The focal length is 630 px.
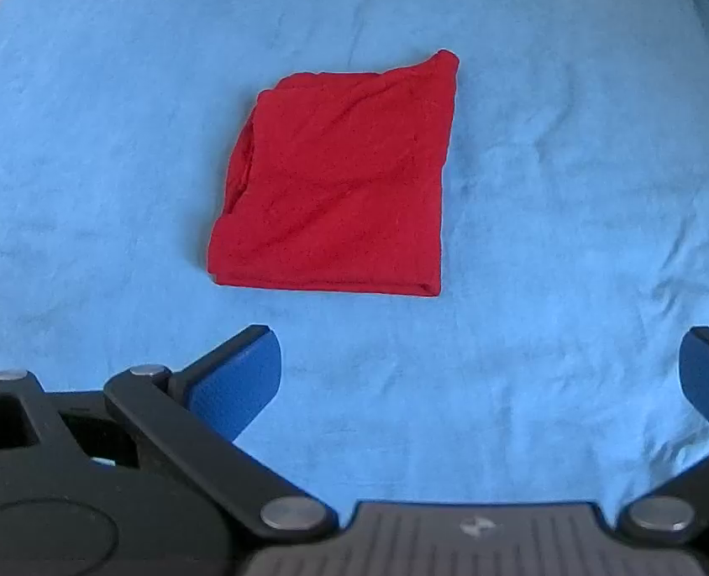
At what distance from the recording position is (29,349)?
62.6cm

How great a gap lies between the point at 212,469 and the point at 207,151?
70.7cm

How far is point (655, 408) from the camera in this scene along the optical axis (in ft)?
1.67

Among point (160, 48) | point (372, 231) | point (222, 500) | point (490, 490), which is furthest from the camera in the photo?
point (160, 48)

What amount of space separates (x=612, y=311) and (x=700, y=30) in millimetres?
478

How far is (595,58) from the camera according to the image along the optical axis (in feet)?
2.42

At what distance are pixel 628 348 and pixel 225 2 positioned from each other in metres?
0.77

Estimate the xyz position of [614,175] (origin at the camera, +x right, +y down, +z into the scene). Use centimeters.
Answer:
(28.8, -12.3, 64.5)

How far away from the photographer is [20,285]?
670 millimetres

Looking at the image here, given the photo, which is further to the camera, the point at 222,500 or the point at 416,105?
the point at 416,105

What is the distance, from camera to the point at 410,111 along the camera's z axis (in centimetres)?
71.1

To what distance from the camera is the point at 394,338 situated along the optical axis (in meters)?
0.58

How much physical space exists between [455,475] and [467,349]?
4.72 inches

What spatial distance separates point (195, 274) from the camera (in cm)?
64.8

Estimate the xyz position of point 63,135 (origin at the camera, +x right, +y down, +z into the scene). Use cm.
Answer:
(-41.7, -19.6, 79.2)

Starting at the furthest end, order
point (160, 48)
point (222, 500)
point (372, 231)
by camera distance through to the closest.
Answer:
point (160, 48), point (372, 231), point (222, 500)

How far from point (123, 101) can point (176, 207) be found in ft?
0.77

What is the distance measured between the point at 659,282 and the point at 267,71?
561mm

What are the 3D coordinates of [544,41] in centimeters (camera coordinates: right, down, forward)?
(25.2, -33.4, 77.2)

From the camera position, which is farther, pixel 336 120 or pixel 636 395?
pixel 336 120

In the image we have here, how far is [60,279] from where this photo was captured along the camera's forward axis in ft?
2.20

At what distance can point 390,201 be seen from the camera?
65.0 centimetres

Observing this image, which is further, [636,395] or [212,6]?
[212,6]
